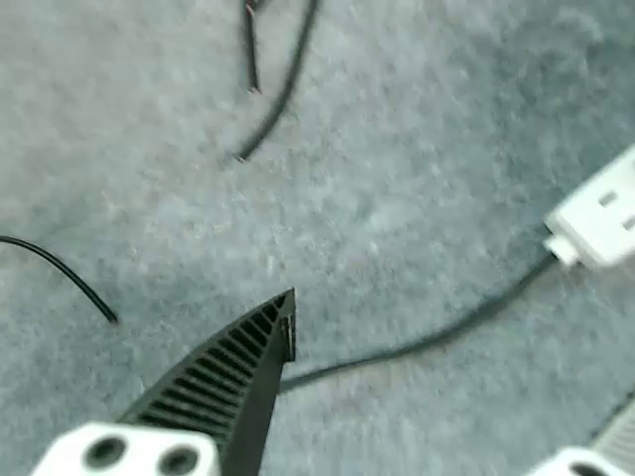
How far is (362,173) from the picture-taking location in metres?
0.203

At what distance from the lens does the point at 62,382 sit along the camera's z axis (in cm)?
22.3

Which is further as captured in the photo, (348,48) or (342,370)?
(348,48)

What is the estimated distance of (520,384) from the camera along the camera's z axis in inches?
7.01

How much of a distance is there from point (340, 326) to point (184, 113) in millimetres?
133

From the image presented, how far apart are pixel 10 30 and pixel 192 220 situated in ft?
0.578

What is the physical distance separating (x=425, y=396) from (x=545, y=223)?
0.086 metres

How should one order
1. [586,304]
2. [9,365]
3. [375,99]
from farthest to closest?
[9,365], [375,99], [586,304]

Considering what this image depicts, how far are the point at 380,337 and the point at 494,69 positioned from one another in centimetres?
12.6

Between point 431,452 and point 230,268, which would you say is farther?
point 230,268

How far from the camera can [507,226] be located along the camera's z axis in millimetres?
186

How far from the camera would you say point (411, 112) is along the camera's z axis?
0.662ft

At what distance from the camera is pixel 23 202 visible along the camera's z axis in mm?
243

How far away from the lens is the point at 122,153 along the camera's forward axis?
0.233 m

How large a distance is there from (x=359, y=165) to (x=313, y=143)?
0.98 inches

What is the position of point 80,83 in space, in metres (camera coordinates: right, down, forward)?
(-0.130, -0.085, 0.247)

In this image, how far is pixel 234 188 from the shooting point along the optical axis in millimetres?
216

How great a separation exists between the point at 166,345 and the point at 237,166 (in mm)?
92

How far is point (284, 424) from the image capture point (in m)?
0.196

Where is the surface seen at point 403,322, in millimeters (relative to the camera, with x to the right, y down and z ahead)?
(37, 36, 190)

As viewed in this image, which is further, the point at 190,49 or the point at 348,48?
the point at 190,49

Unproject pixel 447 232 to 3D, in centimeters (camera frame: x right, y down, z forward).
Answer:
(5.6, -0.3, 19.1)

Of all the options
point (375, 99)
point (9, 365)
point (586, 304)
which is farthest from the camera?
point (9, 365)
